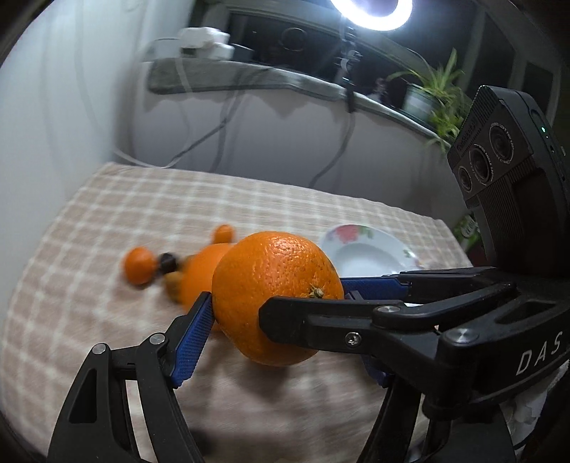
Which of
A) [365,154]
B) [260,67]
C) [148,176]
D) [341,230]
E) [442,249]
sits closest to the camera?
[341,230]

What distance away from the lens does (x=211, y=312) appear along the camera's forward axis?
10.0cm

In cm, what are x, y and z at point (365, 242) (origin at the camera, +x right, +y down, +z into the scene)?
(11.8, 0.7, 29.0)

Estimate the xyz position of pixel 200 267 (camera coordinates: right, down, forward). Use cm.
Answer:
(-6.1, 2.3, 15.6)

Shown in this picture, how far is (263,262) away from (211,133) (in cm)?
45.2

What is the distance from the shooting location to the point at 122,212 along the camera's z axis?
0.792 feet

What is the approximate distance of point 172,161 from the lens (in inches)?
18.57

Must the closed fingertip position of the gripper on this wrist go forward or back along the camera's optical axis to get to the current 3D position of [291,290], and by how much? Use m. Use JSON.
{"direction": "back", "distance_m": 0.040}

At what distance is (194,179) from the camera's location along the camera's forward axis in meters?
0.330

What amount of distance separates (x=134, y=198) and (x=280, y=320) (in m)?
0.301

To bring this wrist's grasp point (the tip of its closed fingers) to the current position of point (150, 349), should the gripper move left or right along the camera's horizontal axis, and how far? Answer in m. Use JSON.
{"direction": "left", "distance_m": 0.048}

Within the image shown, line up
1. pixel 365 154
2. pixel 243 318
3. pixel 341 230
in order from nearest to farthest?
pixel 243 318 → pixel 341 230 → pixel 365 154

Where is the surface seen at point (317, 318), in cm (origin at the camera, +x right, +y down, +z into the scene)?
(1.1, 2.5, 6.3)

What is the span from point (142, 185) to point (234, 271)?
29.4cm

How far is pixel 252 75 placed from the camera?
1.159 feet

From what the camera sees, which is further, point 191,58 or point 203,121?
point 203,121

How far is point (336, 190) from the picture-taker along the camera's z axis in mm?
584

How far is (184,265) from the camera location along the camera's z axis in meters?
0.199

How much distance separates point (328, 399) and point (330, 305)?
14.9cm

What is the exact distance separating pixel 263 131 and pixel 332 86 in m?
0.187

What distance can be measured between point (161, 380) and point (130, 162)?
56.9 cm

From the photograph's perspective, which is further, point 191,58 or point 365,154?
point 365,154

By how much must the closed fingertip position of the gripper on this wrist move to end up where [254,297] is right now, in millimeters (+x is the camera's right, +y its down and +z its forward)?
(-11, -10, -43)

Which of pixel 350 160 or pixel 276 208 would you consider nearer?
pixel 276 208

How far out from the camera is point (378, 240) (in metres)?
0.295

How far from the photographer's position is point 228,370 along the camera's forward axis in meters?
0.152

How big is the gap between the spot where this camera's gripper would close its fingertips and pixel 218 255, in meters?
0.063
